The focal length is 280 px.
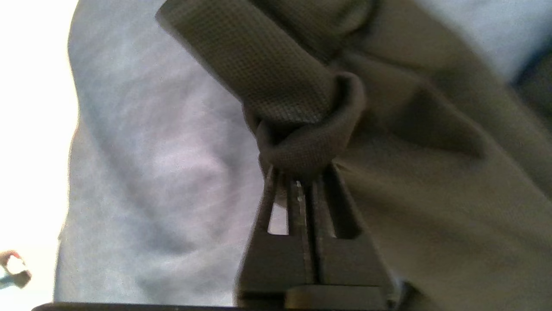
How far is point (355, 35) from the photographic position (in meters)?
0.139

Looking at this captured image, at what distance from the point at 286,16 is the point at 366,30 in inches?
1.64

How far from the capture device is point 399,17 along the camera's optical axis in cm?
14.0

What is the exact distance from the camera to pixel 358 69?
5.56 inches

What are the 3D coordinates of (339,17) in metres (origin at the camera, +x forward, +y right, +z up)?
(0.133, 0.029, 0.067)

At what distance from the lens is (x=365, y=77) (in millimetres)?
143

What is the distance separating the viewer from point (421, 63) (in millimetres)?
150

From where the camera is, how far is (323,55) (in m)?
0.138

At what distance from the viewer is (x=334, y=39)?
0.136m

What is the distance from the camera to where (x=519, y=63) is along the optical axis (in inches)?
6.96

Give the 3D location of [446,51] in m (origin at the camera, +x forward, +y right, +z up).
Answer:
(0.151, 0.091, 0.058)

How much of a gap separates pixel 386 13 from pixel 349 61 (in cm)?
2.9

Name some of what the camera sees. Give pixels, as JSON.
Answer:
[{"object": "blue-grey sheet", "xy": [164, 164]}]

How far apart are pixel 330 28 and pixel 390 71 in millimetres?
39
